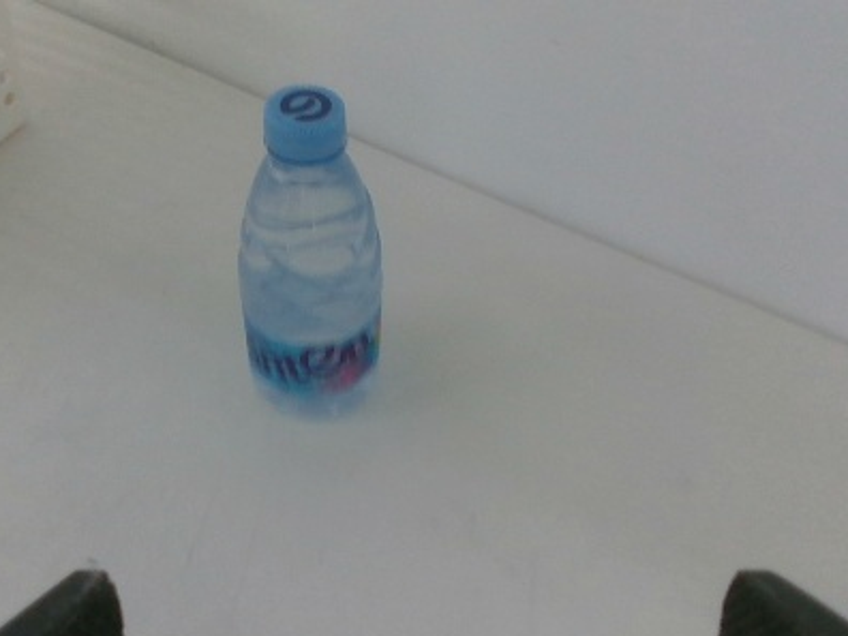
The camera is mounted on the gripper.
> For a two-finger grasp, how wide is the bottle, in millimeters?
About 60 mm, judging by the image.
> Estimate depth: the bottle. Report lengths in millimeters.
Approximately 392 mm.
